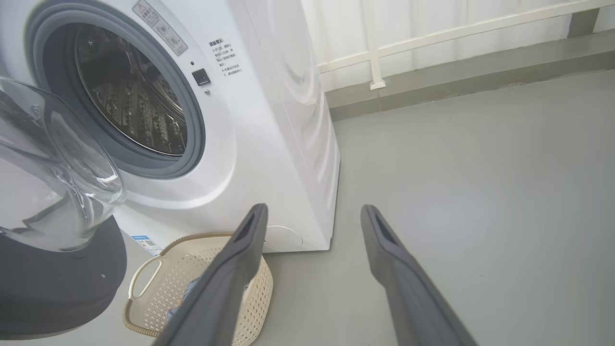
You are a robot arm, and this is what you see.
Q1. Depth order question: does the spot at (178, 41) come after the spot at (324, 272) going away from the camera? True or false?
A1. False.

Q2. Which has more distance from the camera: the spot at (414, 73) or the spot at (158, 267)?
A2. The spot at (414, 73), by depth.

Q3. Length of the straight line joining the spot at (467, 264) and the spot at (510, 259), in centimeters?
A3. It's about 7.8 centimetres.

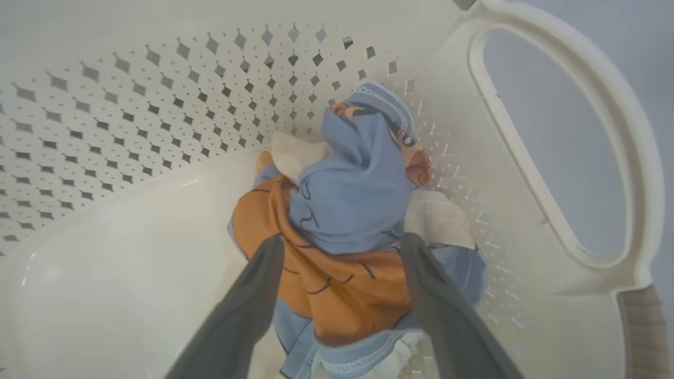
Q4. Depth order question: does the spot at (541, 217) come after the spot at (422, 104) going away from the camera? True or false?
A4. False.

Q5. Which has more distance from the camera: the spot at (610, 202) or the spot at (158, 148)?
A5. The spot at (610, 202), by depth.

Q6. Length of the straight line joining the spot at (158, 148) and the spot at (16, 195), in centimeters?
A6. It's about 6.7 centimetres.

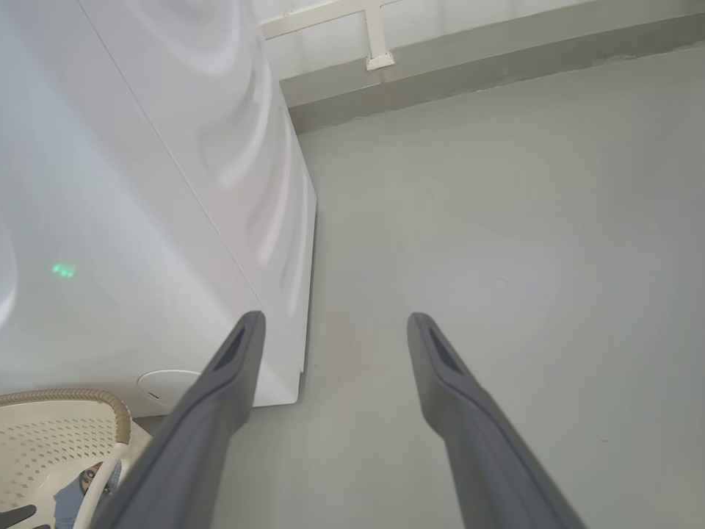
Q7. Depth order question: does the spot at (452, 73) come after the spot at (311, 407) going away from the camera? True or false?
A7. True.

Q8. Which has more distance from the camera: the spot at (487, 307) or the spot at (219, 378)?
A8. The spot at (487, 307), by depth.

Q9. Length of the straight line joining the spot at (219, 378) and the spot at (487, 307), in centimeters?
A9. It's about 45.2 centimetres.

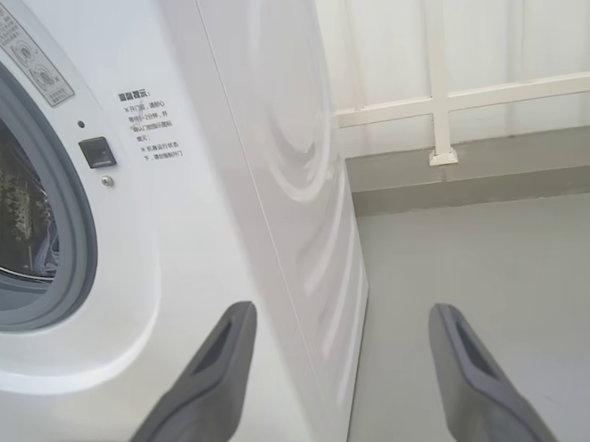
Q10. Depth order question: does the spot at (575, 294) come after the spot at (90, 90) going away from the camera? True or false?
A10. True.

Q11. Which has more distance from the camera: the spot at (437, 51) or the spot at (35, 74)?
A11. The spot at (437, 51), by depth.

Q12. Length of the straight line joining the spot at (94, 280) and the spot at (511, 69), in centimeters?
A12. It's about 107.3 centimetres.

